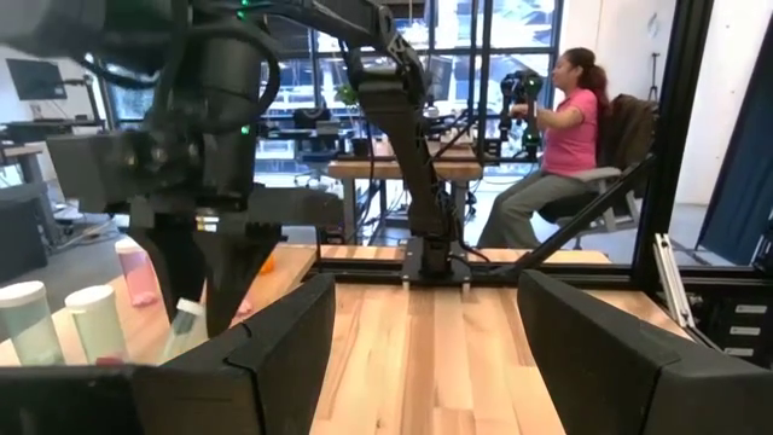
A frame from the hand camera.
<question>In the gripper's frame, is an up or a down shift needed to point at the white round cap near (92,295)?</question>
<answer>down</answer>
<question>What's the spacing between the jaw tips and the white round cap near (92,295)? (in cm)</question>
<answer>25.7 centimeters</answer>
